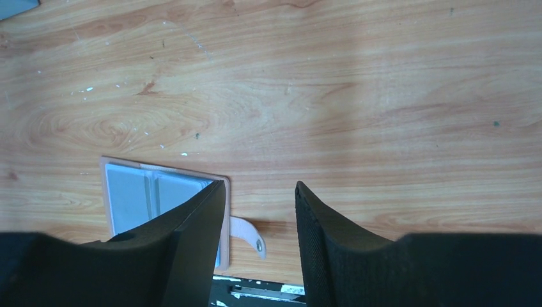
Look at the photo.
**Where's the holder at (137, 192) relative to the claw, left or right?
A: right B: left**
B

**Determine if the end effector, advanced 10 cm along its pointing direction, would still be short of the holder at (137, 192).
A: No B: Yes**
A

